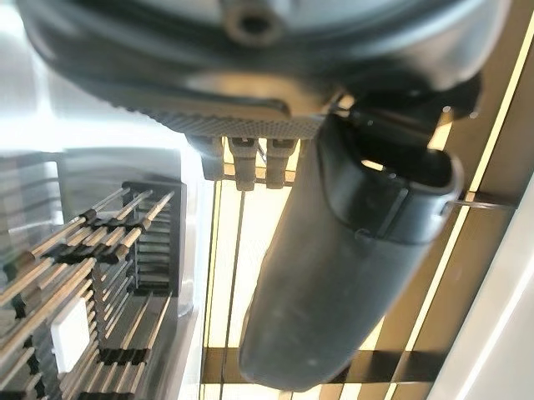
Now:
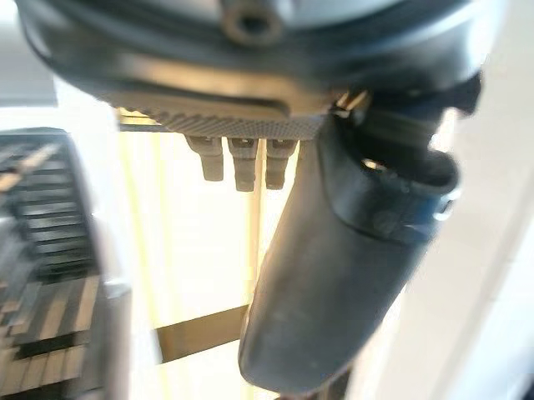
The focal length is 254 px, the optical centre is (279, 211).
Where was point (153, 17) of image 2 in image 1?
on the gripper
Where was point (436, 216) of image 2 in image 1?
on the gripper
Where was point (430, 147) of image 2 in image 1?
on the gripper
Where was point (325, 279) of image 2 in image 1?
on the gripper
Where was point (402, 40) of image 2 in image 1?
on the gripper
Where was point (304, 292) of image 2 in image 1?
on the gripper
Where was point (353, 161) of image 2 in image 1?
on the gripper
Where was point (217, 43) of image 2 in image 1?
on the gripper
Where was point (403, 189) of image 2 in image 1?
on the gripper
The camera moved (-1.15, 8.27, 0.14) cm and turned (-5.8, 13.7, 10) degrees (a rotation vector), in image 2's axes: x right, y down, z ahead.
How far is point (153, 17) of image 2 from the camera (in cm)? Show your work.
Same point in image 1: it moves with the camera, so can't triangulate
Estimated depth: about 4.2 cm
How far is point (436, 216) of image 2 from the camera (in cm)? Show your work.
Same point in image 1: it moves with the camera, so can't triangulate
Estimated depth: about 5.2 cm
